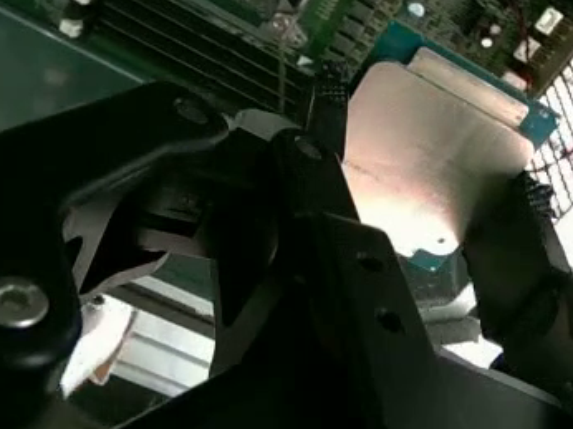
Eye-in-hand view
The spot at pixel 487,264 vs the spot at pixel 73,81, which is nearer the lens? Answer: The spot at pixel 487,264.
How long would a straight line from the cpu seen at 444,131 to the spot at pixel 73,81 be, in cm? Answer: 25.8 centimetres.
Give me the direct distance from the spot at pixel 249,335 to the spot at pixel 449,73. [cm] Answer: 7.2 centimetres.
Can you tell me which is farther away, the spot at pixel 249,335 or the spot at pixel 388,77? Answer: The spot at pixel 388,77.
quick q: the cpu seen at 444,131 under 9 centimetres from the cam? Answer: No.
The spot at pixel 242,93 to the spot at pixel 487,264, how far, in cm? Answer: 25.8 centimetres.
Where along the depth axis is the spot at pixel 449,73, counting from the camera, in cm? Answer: 13.3 centimetres.
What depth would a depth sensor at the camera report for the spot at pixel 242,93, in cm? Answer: 37.8 centimetres.
